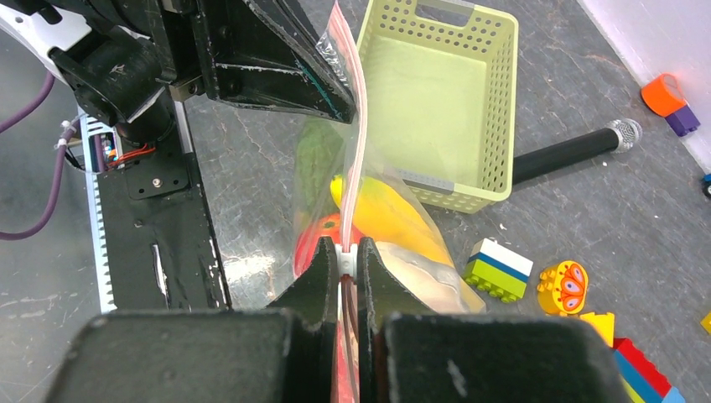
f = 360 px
How far away does the spot at pixel column 583, row 123 sit from the point where this was shot?
A. 0.103 m B. 0.316 m C. 0.554 m D. 0.181 m
C
Can you tell how far the spot at pixel column 629, row 253 is from the camera?
A. 0.481 m B. 0.837 m C. 1.456 m
A
Looking at this photo, what's the depth of the spot at pixel column 683, row 59?
A. 1.127 m B. 0.560 m
B
Which is closer to where the photo was taken from, the spot at pixel column 657, row 105 or the spot at pixel column 36, row 44?
A. the spot at pixel column 36, row 44 B. the spot at pixel column 657, row 105
A
Compare the spot at pixel column 154, row 175 with the spot at pixel column 464, row 30: which one is closer to the camera?
A. the spot at pixel column 464, row 30 B. the spot at pixel column 154, row 175
B
How far from the spot at pixel column 629, row 253 is the spot at pixel column 657, row 105?
A. 0.263 m B. 0.417 m C. 0.664 m
A
